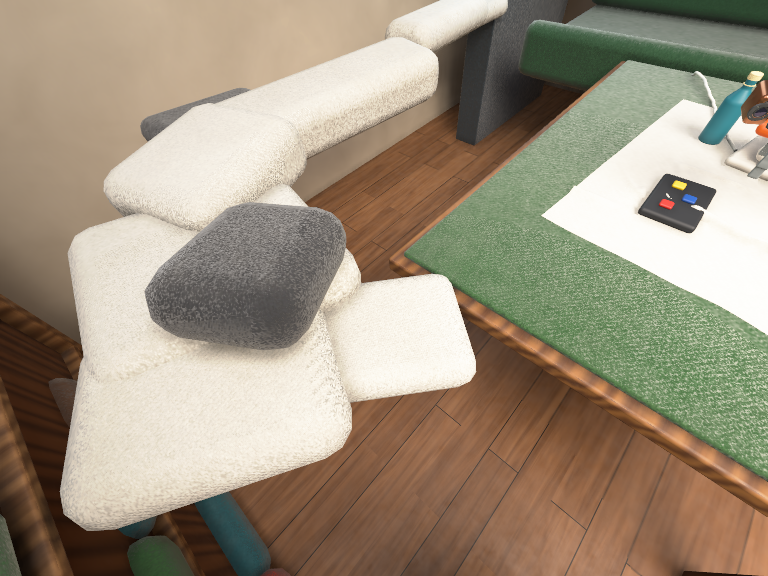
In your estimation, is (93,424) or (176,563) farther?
(176,563)

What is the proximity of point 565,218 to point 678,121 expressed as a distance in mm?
760

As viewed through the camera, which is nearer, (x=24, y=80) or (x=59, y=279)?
(x=24, y=80)

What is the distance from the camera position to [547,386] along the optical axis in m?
1.494

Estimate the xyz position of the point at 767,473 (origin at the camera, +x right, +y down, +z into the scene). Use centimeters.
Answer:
(65.7, 31.8, 58.8)

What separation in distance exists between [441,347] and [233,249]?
0.454 metres

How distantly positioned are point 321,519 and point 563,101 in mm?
3561

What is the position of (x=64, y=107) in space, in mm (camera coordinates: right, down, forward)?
(-1179, -666, 1265)

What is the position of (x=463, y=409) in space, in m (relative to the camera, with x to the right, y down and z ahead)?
(0.337, 0.516, 1.455)

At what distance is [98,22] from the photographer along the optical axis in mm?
1217

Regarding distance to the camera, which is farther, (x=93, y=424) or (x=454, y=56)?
(x=454, y=56)

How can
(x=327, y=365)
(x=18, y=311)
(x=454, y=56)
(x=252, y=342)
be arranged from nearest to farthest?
(x=252, y=342), (x=327, y=365), (x=18, y=311), (x=454, y=56)

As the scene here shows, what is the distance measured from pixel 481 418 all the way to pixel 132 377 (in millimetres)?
1243

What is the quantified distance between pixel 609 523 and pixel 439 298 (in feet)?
3.586

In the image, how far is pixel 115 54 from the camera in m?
1.292

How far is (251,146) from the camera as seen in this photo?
0.906 meters

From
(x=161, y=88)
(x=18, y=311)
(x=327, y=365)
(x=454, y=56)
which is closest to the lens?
(x=327, y=365)

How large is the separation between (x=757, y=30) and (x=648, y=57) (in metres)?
0.903

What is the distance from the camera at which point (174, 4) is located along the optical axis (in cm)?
134.2

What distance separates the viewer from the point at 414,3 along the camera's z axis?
7.187ft

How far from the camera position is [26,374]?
87.6 centimetres

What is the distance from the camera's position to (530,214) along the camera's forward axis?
3.335 ft

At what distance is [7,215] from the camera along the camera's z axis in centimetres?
130.2
